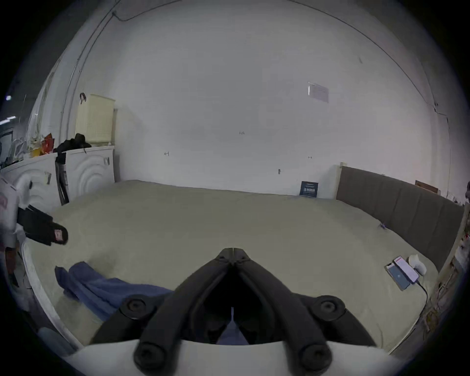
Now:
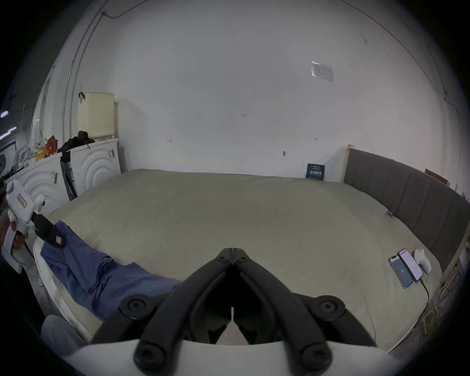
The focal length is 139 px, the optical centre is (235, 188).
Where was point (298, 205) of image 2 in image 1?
[295, 221]
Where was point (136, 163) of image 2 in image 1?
[131, 173]
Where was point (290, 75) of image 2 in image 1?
[288, 95]
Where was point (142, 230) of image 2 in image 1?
[141, 243]
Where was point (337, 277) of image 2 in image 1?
[339, 285]
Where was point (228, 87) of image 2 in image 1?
[228, 104]
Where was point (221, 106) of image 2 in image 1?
[220, 122]
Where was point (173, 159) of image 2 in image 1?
[169, 172]
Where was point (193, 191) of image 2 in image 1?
[191, 206]
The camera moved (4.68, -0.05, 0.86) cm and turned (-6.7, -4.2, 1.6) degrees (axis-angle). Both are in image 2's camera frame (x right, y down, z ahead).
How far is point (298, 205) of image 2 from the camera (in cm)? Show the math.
In image 1: (295, 221)
Lens distortion: too large to triangulate
Depth by eye ≈ 60.3 cm
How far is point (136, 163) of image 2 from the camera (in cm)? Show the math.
In image 1: (131, 173)
Lens distortion: too large to triangulate
Depth by eye ≈ 120.4 cm
